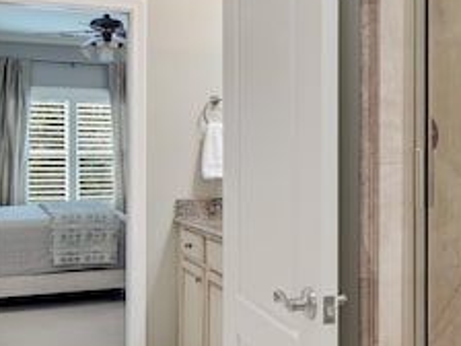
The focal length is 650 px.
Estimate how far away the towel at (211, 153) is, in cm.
392.6
